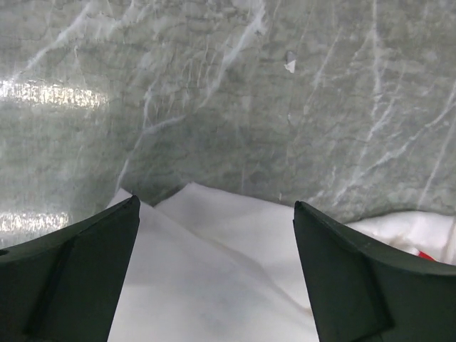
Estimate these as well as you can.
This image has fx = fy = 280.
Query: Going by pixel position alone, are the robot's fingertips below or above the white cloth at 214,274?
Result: Above.
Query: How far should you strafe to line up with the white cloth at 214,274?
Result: 0.4 centimeters to the left.
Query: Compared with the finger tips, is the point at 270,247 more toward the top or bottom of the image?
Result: Bottom.
